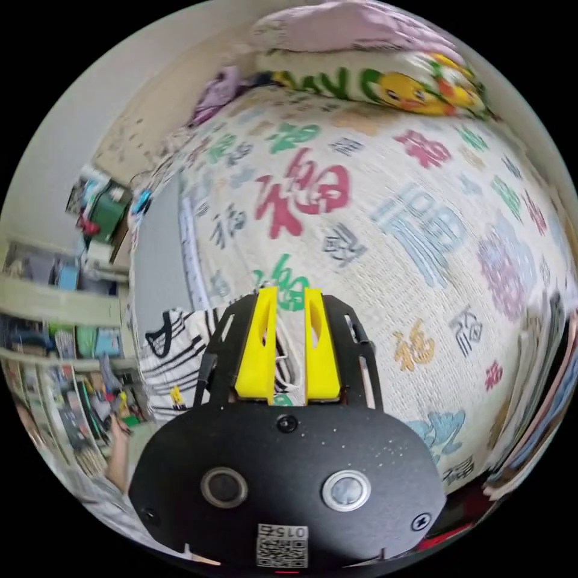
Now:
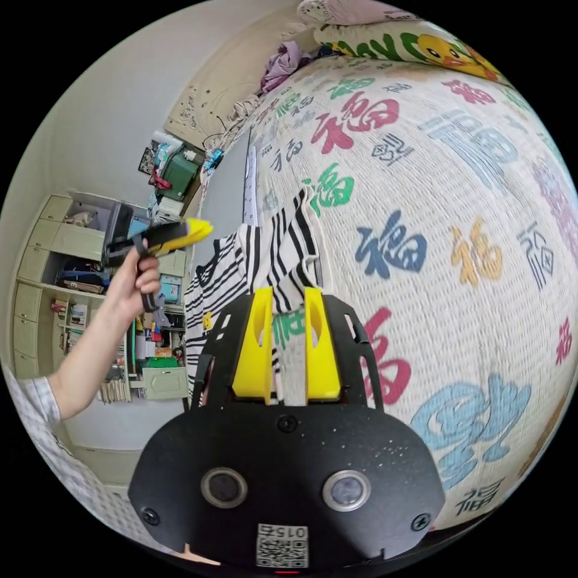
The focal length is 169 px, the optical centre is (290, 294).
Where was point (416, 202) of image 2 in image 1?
[368, 312]
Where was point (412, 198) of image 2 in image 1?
[364, 308]
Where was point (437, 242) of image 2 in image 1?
[384, 345]
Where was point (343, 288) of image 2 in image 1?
hidden
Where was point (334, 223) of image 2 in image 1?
[296, 328]
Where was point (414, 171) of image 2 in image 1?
[366, 277]
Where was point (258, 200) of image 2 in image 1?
[204, 279]
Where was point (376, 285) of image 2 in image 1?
hidden
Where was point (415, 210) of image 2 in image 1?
[366, 320]
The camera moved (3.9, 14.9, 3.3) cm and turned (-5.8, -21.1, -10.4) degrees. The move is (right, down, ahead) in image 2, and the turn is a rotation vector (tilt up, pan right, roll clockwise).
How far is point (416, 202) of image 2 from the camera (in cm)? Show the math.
In image 1: (368, 312)
Lens distortion: too large to triangulate
Estimated depth ≈ 16.1 cm
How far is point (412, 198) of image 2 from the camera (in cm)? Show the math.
In image 1: (364, 308)
Lens distortion: too large to triangulate
Estimated depth ≈ 16.5 cm
